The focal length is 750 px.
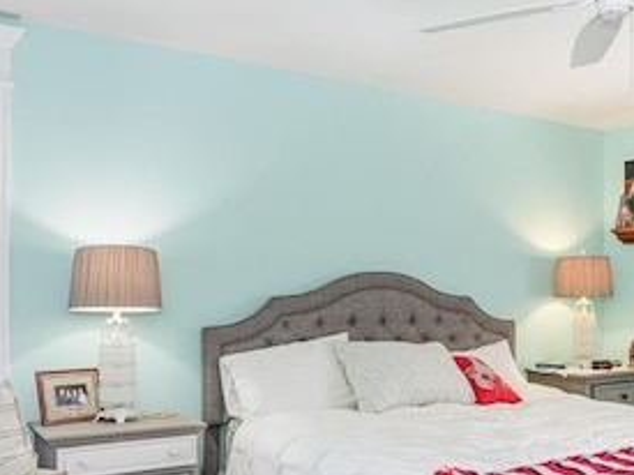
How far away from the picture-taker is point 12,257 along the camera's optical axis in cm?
341

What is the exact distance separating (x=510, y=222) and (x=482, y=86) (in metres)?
1.00

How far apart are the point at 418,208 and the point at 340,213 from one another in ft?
1.83

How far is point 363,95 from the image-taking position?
14.2 ft

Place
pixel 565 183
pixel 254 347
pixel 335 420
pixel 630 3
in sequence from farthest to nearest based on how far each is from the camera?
pixel 565 183
pixel 254 347
pixel 335 420
pixel 630 3

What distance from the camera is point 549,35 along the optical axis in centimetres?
344

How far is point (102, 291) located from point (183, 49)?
1.32 meters

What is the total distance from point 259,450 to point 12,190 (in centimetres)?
157

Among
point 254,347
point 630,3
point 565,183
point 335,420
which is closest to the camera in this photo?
point 630,3

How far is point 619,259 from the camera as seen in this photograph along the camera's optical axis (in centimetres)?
514

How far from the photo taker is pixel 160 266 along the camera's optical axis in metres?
3.71

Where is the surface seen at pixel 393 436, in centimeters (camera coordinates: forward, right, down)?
(286, 30, 78)

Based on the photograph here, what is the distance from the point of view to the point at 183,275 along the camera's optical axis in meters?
3.76

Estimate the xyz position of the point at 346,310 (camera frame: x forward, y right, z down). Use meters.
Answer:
(4.09, 0.17, 0.41)

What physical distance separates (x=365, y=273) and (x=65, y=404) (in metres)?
1.73

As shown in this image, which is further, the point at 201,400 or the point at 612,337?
the point at 612,337

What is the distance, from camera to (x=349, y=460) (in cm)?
257

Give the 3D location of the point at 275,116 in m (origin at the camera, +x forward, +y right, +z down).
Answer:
(4.06, -0.21, -0.63)

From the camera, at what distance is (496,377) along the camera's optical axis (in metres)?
3.94

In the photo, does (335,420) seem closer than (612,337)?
Yes

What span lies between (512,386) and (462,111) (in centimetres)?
175

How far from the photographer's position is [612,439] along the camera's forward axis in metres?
2.72
